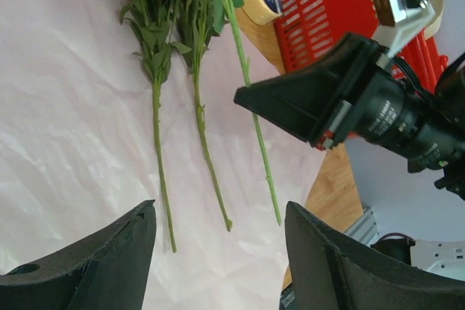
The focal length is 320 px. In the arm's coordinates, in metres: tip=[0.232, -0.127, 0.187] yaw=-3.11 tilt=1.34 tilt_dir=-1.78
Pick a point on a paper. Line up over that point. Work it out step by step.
Paper: pixel (28, 158)
Spot straight below the gripper: (62, 240)
Gap right in the image ~ -0.038 m
Gap up in the image ~ 0.061 m
Image right, in the arm's axes = (cos(yaw), sin(yaw)) = (cos(-3.11), sin(-3.11)) = (-1.000, -0.032)
Image up, in the arm's axes = (-sin(yaw), cos(yaw)) = (0.032, -1.000)
Move = gap right * image right + gap up * image up = -0.038 * (-1.000, -0.032) + 0.061 * (0.032, -1.000) = (0.040, -0.060) m
Target = tip + move = (0.232, -0.127) + (0.040, -0.060) = (0.272, -0.187) m
Length of the move = sqrt(0.040**2 + (-0.060)**2) = 0.072 m
Lined up to begin with (within 0.02 m)? 0.072 >= 0.02, so no
